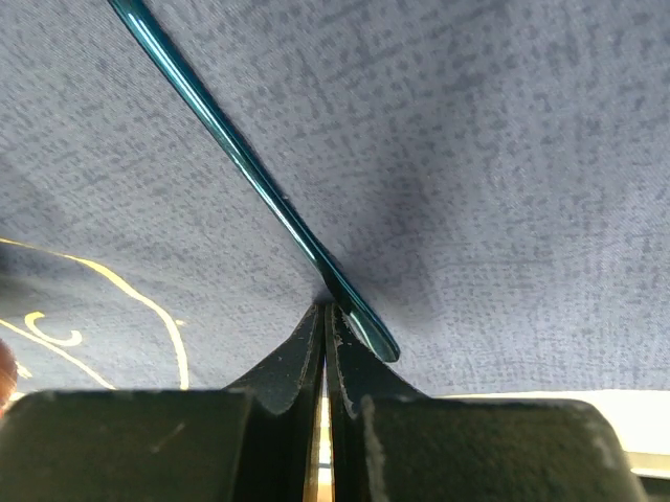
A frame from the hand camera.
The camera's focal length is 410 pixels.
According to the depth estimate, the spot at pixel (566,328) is 4.9 inches from the camera.
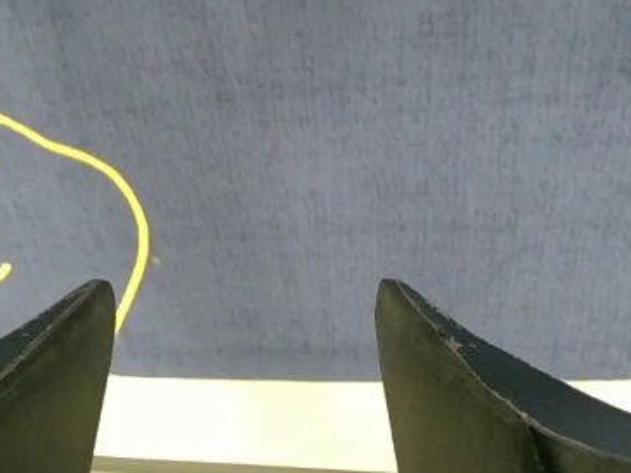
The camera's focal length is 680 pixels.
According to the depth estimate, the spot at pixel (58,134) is 9.8 inches from the camera.
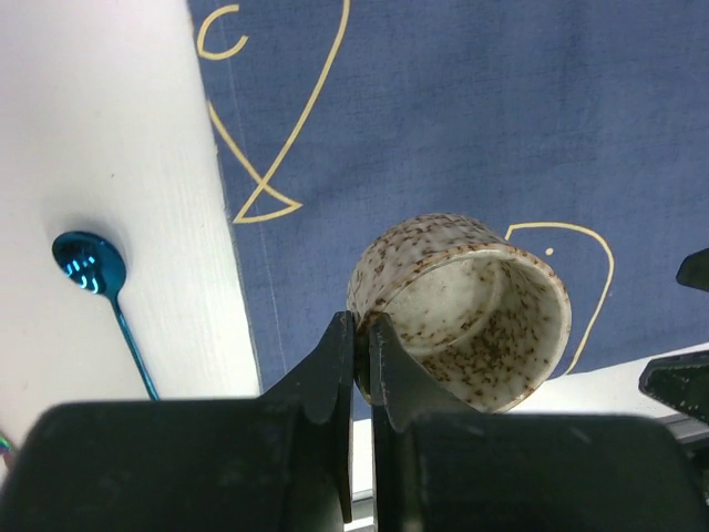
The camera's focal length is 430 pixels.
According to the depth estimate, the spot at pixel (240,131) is 11.8 inches from the camera.
